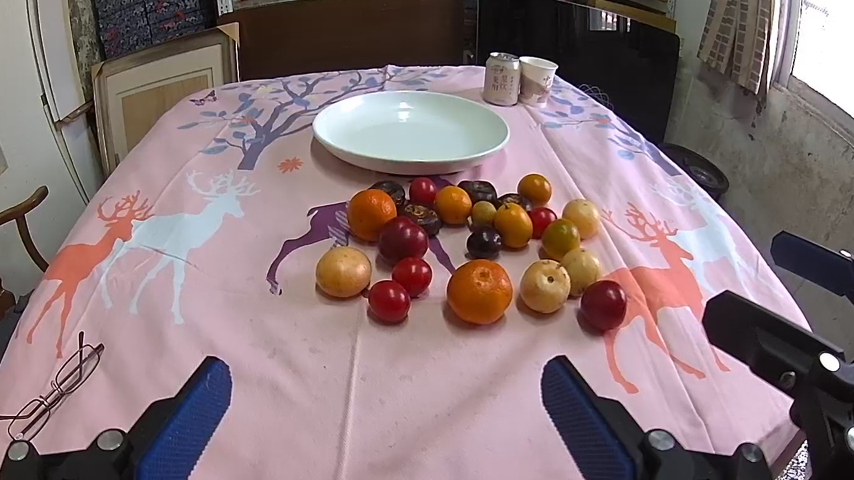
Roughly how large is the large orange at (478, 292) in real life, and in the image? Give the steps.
Actual size ≈ 4.9 cm
Endpoints: (460, 318), (499, 264)
Size in pixels = √((499 - 460)² + (318 - 264)²) = 67 px
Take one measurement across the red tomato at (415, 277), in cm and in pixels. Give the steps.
Actual size ≈ 2.9 cm
Endpoints: (399, 261), (427, 288)
Size in pixels = √((427 - 399)² + (288 - 261)²) = 39 px
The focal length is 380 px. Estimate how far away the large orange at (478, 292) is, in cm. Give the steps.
Distance from the camera = focal length · actual size / size in pixels = 380 · 4.9 / 67 = 27.8 cm
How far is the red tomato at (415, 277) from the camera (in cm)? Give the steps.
Distance from the camera = focal length · actual size / size in pixels = 380 · 2.9 / 39 = 28.3 cm
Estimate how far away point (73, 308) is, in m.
0.276
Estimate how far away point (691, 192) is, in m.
0.404
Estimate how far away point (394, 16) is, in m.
1.161
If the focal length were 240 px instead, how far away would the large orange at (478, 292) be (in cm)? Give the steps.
Distance from the camera = focal length · actual size / size in pixels = 240 · 4.9 / 67 = 17.6 cm
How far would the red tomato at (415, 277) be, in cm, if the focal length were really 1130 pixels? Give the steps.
Distance from the camera = focal length · actual size / size in pixels = 1130 · 2.9 / 39 = 84.0 cm
